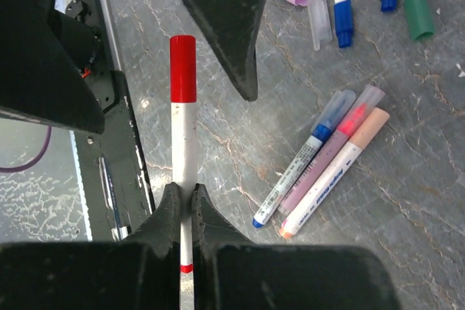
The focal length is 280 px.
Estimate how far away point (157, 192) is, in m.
0.328
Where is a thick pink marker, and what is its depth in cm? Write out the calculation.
Pixel: (373, 94)
Edges: (280, 210), (377, 87)
Apparent size = sqrt((377 - 280)**2 + (210 - 87)**2) = 157 px
Real size ~ 11.8 cm
Distance from the camera = focal length * real size / apparent size = 280 * 11.8 / 157 = 21.0 cm
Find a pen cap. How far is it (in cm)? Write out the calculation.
Pixel: (378, 117)
Edges: (356, 145), (383, 111)
Apparent size = sqrt((383 - 356)**2 + (145 - 111)**2) = 43 px
Real size ~ 3.0 cm
Distance from the camera = focal length * real size / apparent size = 280 * 3.0 / 43 = 19.5 cm
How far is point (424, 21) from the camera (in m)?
0.190
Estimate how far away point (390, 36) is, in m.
0.208
